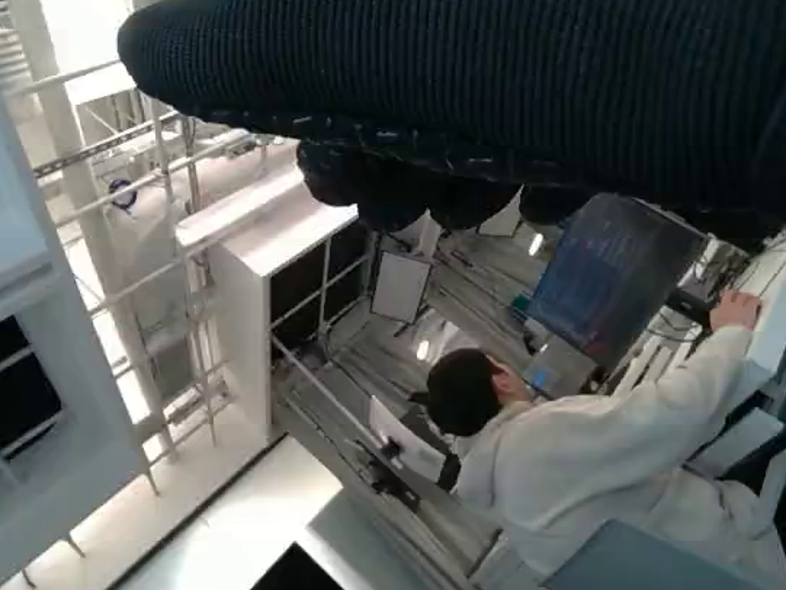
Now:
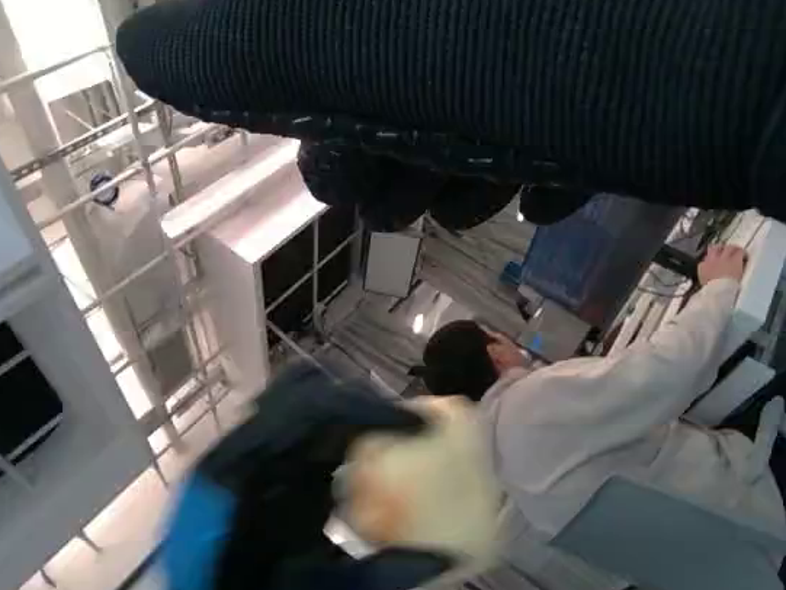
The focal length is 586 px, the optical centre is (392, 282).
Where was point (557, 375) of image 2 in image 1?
[560, 411]
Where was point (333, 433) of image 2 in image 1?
moved
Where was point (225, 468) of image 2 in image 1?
moved
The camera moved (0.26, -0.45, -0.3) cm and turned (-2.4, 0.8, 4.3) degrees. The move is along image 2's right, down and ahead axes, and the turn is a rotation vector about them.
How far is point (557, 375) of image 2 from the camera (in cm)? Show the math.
In image 1: (560, 411)
Lens distortion: small
With the camera's turn undone = (560, 411) rotated by (2.4, -0.8, -4.3) degrees = (558, 373)
Shift in y = 373 - 375 = -2 px, too small to triangulate
Estimated depth ≈ 96.8 cm
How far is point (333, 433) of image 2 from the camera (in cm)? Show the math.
In image 1: it moved, so can't triangulate
Estimated depth ≈ 18.3 cm
